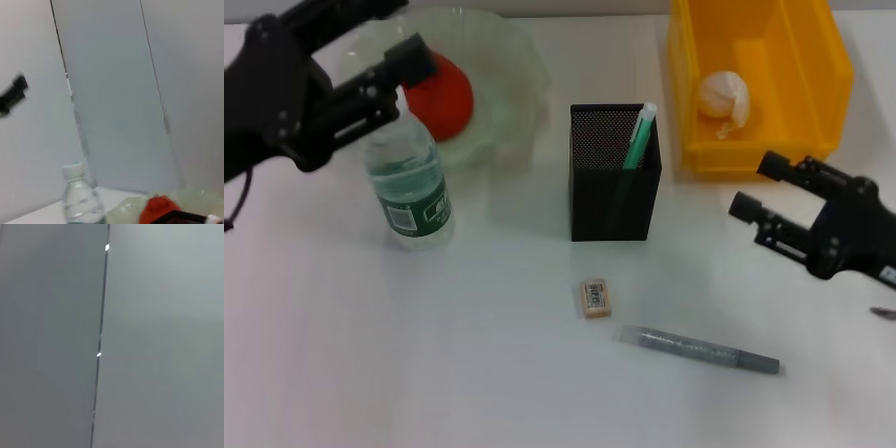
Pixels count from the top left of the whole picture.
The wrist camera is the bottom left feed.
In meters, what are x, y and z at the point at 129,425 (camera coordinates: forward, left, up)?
(0.919, -0.039, -0.197)

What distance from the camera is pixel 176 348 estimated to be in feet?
3.077

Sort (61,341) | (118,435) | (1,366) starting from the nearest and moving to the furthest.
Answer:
1. (1,366)
2. (61,341)
3. (118,435)

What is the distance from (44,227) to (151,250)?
33.9 centimetres

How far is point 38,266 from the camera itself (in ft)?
2.467

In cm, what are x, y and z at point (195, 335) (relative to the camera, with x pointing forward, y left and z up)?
(93.3, -19.1, 0.2)

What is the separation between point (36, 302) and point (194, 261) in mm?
434

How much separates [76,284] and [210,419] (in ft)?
1.326

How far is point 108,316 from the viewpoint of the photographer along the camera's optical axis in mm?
1009

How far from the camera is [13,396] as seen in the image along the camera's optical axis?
670 mm

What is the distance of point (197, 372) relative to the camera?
908mm

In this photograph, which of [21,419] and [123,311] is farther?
[123,311]

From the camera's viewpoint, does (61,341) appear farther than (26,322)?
Yes

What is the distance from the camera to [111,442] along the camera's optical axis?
92.0 cm

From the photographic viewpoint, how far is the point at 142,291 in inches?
39.52

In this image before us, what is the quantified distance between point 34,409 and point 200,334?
0.414 meters

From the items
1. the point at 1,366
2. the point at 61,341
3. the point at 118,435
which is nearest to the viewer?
the point at 1,366

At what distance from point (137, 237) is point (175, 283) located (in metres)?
0.170

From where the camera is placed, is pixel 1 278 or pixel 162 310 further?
pixel 162 310

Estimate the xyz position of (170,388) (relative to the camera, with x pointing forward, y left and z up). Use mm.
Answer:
(916, -129, -116)

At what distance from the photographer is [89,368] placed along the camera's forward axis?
937mm

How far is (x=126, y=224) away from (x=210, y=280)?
10.89 inches

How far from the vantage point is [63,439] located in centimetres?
81.9
